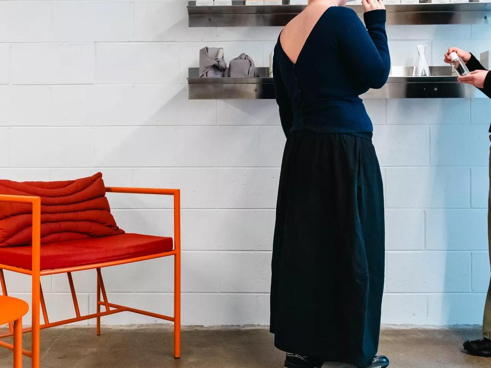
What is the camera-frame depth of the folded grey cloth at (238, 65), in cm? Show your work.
Edges: (226, 70), (255, 69)
Physical span parallel to the image plane ≈ 13.9 cm
Span in pixels = √((255 - 226)² + (70 - 69)²) = 29 px
Focal length ≈ 610 px
Distance = focal length · physical span / span in pixels = 610 · 13.9 / 29 = 292.4 cm
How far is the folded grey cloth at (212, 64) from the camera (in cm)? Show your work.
Edges: (212, 47), (212, 77)
Physical span parallel to the image plane ≈ 14.4 cm
Span in pixels = 77 - 47 = 30 px
Distance = focal length · physical span / span in pixels = 610 · 14.4 / 30 = 292.8 cm
